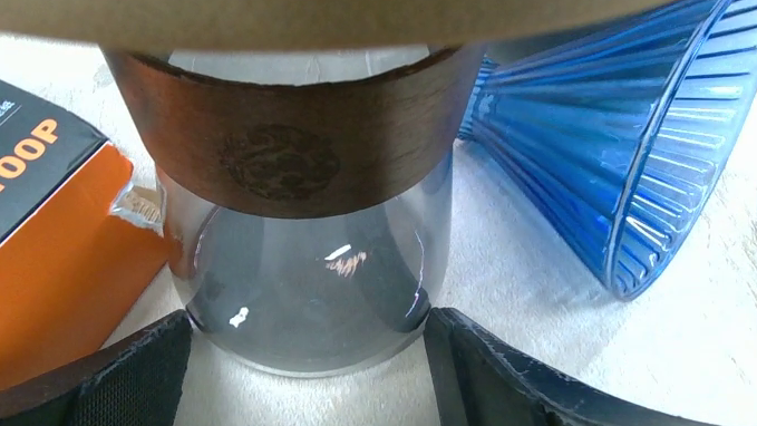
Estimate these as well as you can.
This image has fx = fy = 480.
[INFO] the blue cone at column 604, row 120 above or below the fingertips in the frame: above
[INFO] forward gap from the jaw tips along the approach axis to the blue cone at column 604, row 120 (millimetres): 27
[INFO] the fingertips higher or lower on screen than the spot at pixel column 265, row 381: higher
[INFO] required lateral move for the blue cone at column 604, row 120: right
